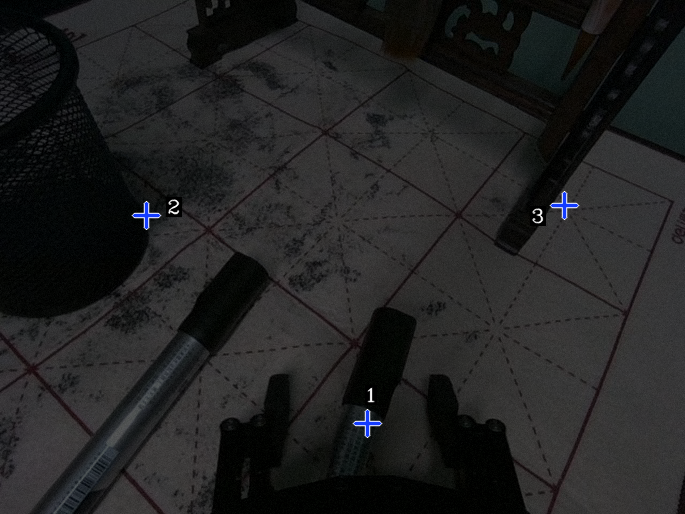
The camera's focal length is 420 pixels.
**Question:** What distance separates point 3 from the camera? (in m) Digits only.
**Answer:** 0.254

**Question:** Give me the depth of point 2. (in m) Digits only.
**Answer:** 0.229

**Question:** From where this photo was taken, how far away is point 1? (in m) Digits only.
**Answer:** 0.163

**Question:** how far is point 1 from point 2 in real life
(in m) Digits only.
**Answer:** 0.160

